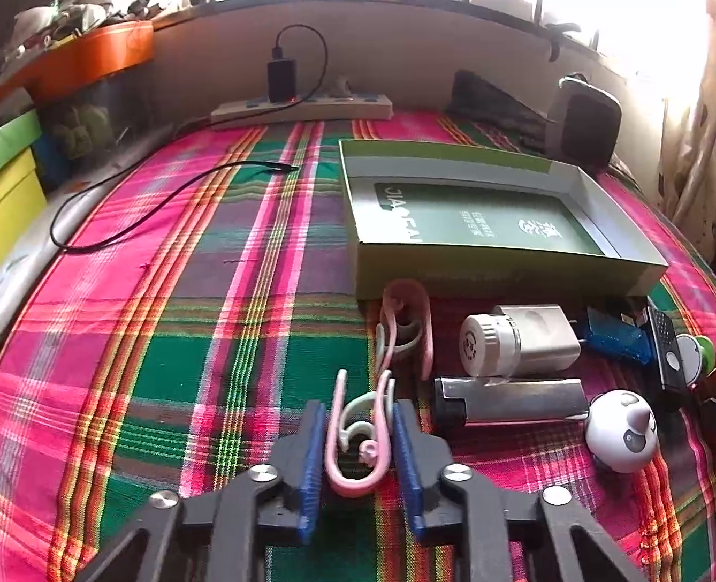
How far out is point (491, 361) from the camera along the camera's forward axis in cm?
12.6

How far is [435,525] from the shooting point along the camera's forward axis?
2.35 inches

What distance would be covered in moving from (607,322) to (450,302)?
0.10 metres

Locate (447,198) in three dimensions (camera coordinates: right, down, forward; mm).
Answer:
(72, -75, 253)

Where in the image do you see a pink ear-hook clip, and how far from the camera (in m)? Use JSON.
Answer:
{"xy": [356, 448], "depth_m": 0.117}

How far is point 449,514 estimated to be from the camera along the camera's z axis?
6.3 centimetres

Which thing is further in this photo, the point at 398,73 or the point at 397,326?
the point at 398,73

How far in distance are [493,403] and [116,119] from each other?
1.920ft

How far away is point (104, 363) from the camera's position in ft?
0.44

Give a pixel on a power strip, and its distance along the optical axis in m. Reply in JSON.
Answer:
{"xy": [302, 107], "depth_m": 0.408}

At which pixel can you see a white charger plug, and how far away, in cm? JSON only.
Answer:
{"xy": [517, 338], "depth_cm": 13.1}

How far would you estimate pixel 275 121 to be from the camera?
0.41m

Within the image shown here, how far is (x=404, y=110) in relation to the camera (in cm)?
48.9

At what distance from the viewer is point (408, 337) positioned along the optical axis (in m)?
0.14

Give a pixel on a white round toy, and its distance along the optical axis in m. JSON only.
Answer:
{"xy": [621, 432], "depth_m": 0.101}

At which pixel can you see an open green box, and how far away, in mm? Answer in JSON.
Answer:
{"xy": [485, 218], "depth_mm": 237}

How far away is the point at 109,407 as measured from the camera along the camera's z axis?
0.12 meters

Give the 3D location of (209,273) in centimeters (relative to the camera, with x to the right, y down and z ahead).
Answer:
(-8.9, -1.2, 18.5)

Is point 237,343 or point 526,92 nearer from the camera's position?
point 237,343

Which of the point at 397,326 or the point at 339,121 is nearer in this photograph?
the point at 397,326

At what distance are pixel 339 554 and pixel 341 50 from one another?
23.73 inches

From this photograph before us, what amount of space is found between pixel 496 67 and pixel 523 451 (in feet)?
1.96

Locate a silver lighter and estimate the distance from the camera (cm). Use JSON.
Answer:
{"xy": [511, 399], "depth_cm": 12.3}
